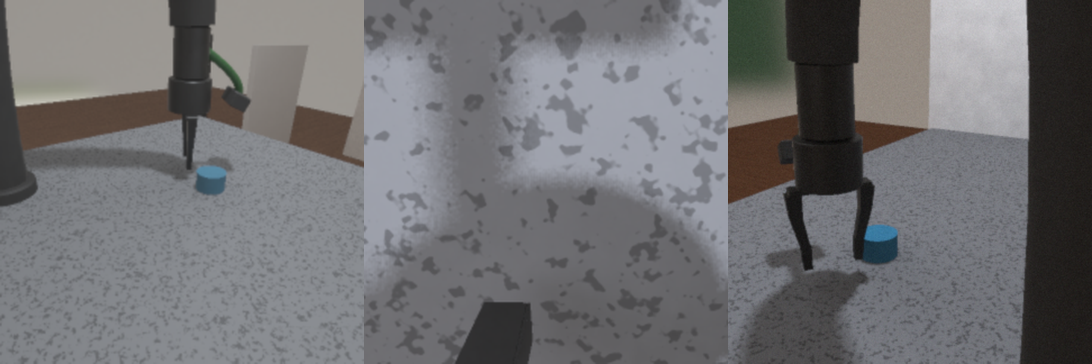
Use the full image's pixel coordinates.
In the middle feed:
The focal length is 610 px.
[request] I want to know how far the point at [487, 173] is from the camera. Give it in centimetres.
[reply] Approximately 12.8 centimetres.
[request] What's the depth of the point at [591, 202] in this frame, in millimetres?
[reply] Its depth is about 128 millimetres.
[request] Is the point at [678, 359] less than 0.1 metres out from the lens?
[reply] no
